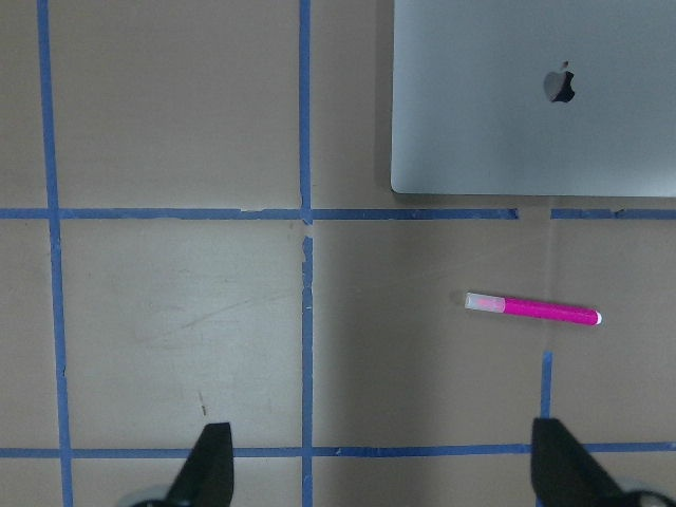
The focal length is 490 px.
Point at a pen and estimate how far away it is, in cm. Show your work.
Position in the image: (534, 307)
Endpoints: (463, 299), (602, 318)
Size in the image = sqrt((602 - 463)^2 + (318 - 299)^2) = 140 px
Actual size ≈ 13.6 cm
Depth = focal length * actual size / size in the image = 490 * 13.6 / 140 = 47.6 cm
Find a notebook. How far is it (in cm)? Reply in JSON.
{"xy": [534, 94], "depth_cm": 45.7}
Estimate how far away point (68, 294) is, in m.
0.474
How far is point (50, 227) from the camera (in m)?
0.467
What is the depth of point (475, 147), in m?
0.461
